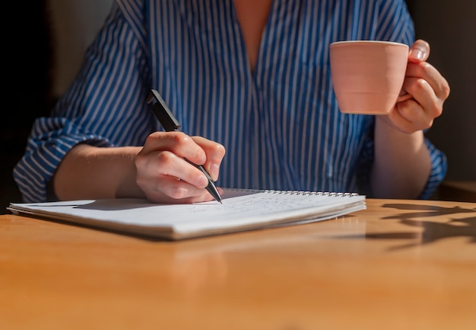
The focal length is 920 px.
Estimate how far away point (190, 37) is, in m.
1.320
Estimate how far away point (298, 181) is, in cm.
129.4
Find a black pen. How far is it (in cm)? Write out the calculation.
Pixel: (176, 126)
Edges: (150, 92), (221, 202)
Apparent size = √((221 - 150)² + (202 - 92)²) = 131 px
Physical size ≈ 13.9 cm
Depth = focal length · physical size / apparent size = 920 · 13.9 / 131 = 97.6 cm
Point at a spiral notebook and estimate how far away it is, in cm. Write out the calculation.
Pixel: (199, 213)
Edges: (11, 210), (363, 207)
Apparent size = √((363 - 11)² + (210 - 207)²) = 352 px
Physical size ≈ 31.7 cm
Depth = focal length · physical size / apparent size = 920 · 31.7 / 352 = 82.9 cm
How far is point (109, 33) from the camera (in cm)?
131.2
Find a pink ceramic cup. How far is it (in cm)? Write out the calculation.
Pixel: (367, 75)
Edges: (338, 103), (403, 43)
Apparent size = √((403 - 338)² + (103 - 43)²) = 88 px
Physical size ≈ 9.0 cm
Depth = focal length · physical size / apparent size = 920 · 9.0 / 88 = 94.1 cm
